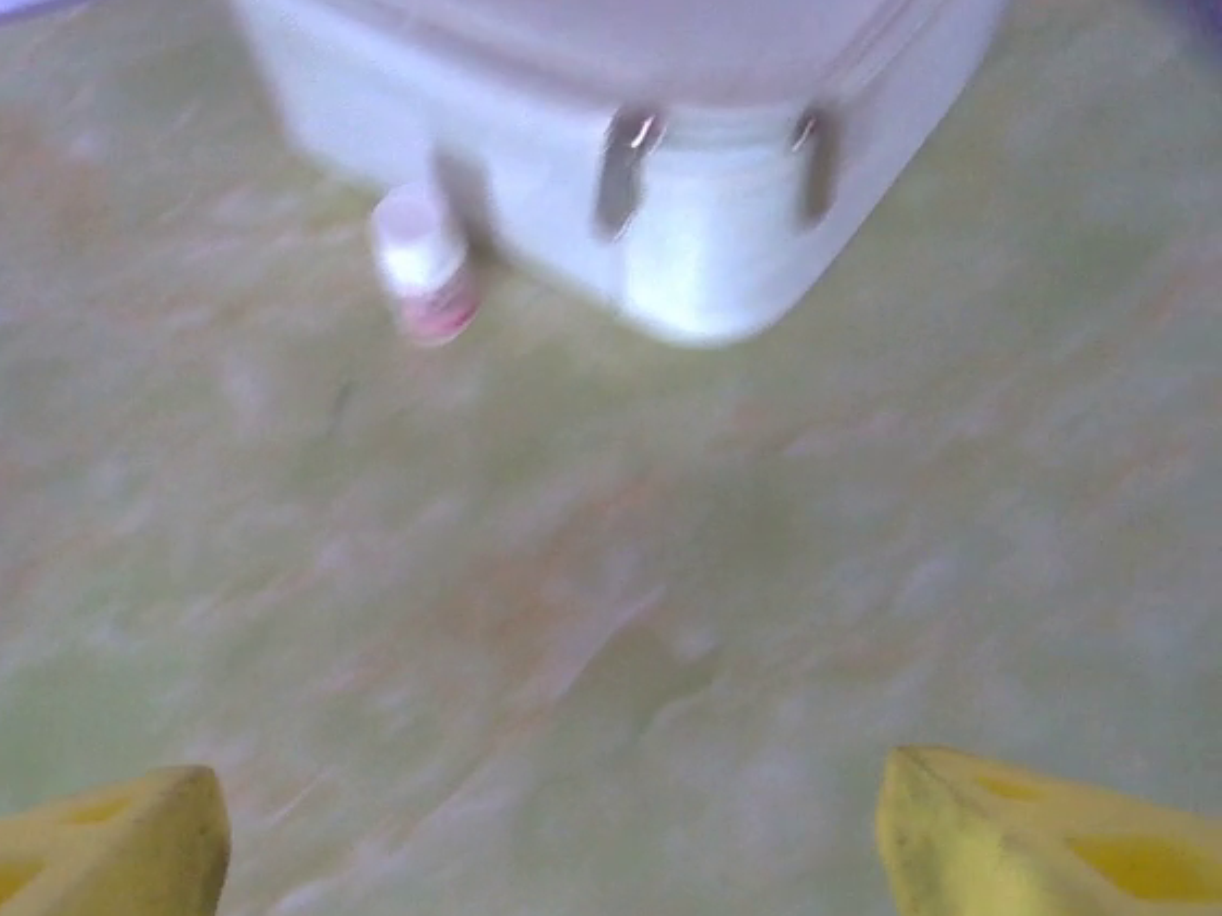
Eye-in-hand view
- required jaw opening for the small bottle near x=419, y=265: 31 mm
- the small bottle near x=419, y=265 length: 57 mm
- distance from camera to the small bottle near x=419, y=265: 282 mm
